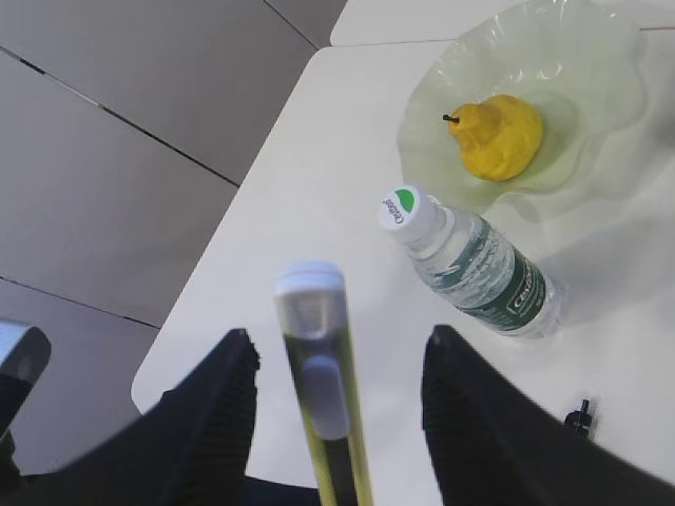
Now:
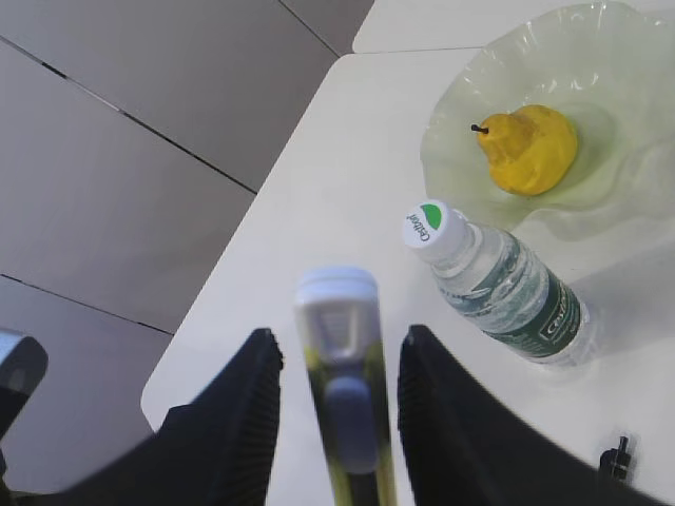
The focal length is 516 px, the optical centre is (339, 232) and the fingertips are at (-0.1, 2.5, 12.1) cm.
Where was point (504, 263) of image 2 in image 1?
[474, 243]
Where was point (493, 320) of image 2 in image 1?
[465, 297]
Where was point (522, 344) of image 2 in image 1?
[492, 317]
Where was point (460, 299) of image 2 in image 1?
[434, 278]
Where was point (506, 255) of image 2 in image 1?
[476, 236]
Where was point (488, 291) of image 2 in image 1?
[459, 268]
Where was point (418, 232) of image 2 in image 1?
[393, 215]
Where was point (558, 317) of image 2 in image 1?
[524, 292]
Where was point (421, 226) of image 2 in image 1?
[395, 209]
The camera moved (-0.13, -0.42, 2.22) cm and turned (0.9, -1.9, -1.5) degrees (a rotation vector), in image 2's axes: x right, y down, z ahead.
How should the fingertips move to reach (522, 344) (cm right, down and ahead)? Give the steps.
Same point in image 1: (492, 317)
Lens distortion: small
Corrected for the turn = (492, 317) rotated by (-0.9, 1.9, 1.5) degrees = (509, 331)
Shift in x = 509 - 522 = -13 px
Pixels from centre = 509 - 339 = 170 px
Depth = (focal length * move right - pixels from centre * move ahead) / shift = (516 * (-0.13) - 170 * 2.22) / (-13) = (-67.08 - 377.4) / (-13) = -444.48 / (-13) = 34.2 cm
Right of the camera: about 12.0 cm
Down from the camera: about 7.3 cm
From the fingertips = (right, down, depth) - fingertips = (12.0, 7.3, 34.2) - (-0.1, 2.5, 12.1) = (12.1, 4.8, 22.1) cm
Would closing now pinch that exact spot? no
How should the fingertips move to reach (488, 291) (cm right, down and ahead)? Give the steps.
Same point in image 1: (459, 268)
Lens distortion: small
Corrected for the turn = (459, 268) rotated by (-0.9, 1.9, 1.5) degrees = (476, 280)
Shift in x = 476 - 488 = -12 px
Pixels from centre = 476 - 339 = 137 px
Depth = (focal length * move right - pixels from centre * move ahead) / shift = (516 * (-0.13) - 137 * 2.22) / (-12) = (-67.08 - 304.14) / (-12) = -371.22 / (-12) = 30.9 cm
Right of the camera = (x - centre x) * depth / focal length = (488 - 339) * 30.9 / 516 = 8.9 cm
Down from the camera = (y - centre y) * depth / focal length = (291 - 232) * 30.9 / 516 = 3.5 cm
From the fingertips = (right, down, depth) - fingertips = (8.9, 3.5, 30.9) - (-0.1, 2.5, 12.1) = (9.0, 1.0, 18.8) cm
Would closing now pinch that exact spot? no
